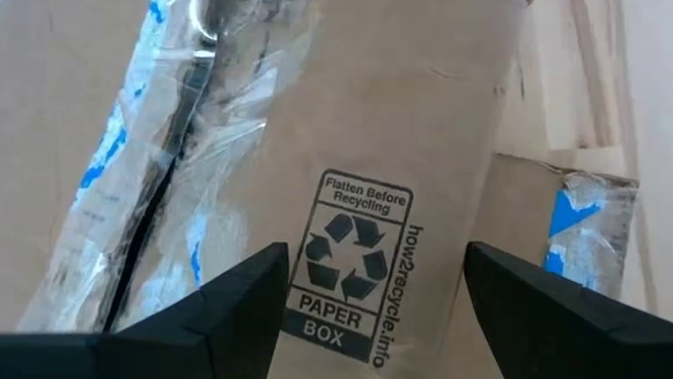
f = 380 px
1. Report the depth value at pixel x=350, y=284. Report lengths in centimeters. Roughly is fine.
10 cm
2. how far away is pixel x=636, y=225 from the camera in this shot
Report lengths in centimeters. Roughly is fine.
22 cm
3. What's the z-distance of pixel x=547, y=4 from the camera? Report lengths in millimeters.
265 mm
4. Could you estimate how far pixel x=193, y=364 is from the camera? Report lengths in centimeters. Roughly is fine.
5 cm
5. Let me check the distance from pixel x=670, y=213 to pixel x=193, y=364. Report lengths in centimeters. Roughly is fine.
28 cm
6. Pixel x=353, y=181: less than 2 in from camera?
no
